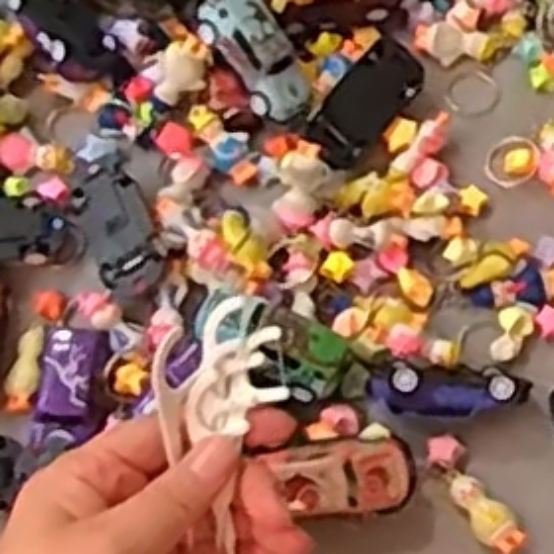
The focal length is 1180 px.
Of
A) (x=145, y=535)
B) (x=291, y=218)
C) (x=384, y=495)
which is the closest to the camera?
(x=145, y=535)

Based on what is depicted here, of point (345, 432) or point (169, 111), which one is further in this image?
point (169, 111)

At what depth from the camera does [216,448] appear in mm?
392

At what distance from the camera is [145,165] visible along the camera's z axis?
53.9 centimetres

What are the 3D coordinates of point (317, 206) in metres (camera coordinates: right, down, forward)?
(0.018, -0.031, 0.516)

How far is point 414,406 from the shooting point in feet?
1.535

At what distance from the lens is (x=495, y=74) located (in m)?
0.554

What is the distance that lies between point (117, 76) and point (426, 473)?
233 millimetres

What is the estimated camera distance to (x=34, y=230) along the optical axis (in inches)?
20.04

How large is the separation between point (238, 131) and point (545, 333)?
0.161 m

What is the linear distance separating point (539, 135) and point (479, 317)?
0.290 feet

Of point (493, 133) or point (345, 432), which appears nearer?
point (345, 432)

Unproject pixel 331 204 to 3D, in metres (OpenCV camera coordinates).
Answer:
(0.024, -0.032, 0.518)

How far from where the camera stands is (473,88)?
555 millimetres

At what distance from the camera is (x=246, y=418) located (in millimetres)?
394

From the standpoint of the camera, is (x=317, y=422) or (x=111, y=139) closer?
(x=317, y=422)

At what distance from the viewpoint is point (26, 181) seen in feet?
1.734

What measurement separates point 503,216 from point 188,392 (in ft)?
0.665

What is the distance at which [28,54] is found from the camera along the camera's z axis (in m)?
0.554

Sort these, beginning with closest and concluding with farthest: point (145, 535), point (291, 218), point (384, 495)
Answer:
point (145, 535), point (384, 495), point (291, 218)

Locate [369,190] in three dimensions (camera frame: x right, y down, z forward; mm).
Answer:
(40, -38, 519)

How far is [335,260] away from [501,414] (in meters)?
0.095

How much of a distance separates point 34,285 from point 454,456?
0.631 ft
